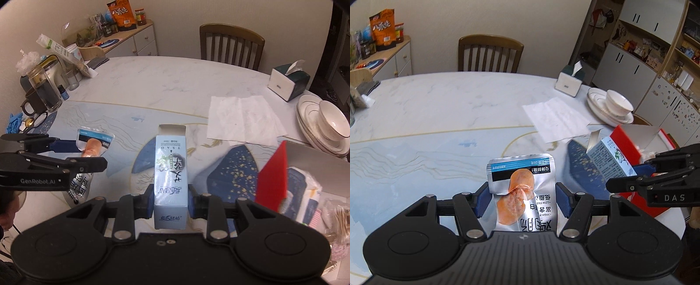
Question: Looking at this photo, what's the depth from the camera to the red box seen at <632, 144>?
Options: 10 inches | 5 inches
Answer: 10 inches

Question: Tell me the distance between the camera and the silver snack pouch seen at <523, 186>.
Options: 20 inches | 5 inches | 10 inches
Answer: 5 inches

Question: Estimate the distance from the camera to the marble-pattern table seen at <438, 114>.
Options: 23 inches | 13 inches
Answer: 13 inches

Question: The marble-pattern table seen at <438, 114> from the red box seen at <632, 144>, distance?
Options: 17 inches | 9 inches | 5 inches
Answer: 17 inches

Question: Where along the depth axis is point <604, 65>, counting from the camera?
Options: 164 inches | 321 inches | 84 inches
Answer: 84 inches

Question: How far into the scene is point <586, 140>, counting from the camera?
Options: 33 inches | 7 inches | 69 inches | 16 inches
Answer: 16 inches

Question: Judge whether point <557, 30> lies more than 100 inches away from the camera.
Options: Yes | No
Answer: No

